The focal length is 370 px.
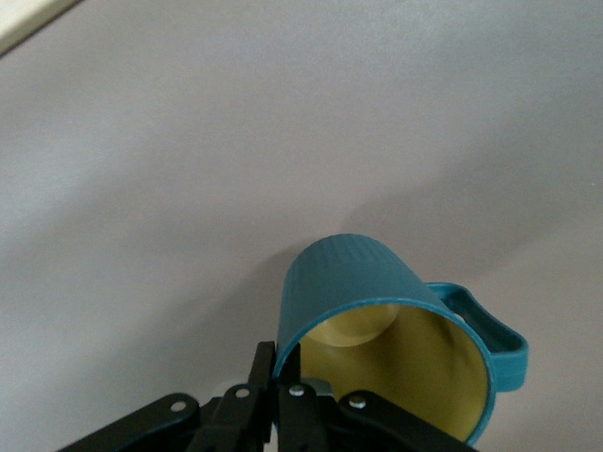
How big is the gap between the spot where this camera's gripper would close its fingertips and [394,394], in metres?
0.066

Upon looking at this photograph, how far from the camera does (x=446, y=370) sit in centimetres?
16.8

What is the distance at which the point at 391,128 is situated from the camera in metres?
0.258

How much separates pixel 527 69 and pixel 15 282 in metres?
0.422

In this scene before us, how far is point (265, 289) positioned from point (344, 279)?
0.526ft

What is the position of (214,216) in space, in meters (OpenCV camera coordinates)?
(-0.068, -0.009, 0.279)

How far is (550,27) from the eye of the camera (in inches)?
9.33

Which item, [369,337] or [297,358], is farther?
[369,337]

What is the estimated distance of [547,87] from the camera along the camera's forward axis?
248 millimetres

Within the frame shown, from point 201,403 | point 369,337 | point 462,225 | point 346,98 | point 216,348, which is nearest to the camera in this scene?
point 369,337

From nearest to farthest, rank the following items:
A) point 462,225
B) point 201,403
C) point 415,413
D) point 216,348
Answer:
point 415,413 → point 462,225 → point 216,348 → point 201,403

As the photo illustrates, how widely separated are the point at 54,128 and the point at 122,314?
0.505 ft

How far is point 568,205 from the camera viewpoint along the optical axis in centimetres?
27.3

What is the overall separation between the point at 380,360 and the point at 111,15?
0.277 meters

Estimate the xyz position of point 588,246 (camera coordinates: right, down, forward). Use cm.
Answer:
(22.3, 1.5, 28.3)

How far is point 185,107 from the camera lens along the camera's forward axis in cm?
25.5

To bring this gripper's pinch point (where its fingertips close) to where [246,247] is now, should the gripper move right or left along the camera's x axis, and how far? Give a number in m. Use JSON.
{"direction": "left", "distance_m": 0.034}

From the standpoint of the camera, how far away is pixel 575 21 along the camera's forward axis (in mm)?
236

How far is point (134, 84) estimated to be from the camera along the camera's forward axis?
0.822ft

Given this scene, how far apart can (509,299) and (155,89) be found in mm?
317

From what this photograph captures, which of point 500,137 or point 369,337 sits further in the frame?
point 500,137

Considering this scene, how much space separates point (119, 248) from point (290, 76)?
7.35 inches

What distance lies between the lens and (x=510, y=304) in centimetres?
30.0

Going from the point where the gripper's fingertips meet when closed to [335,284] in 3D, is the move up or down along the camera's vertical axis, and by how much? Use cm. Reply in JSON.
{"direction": "up", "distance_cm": 3.7}

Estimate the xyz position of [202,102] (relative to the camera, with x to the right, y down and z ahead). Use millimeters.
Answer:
(-71, -88, 254)

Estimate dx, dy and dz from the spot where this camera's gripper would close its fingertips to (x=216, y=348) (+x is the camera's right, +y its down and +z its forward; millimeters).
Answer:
(-65, 46, 152)

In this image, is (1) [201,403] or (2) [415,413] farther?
(1) [201,403]
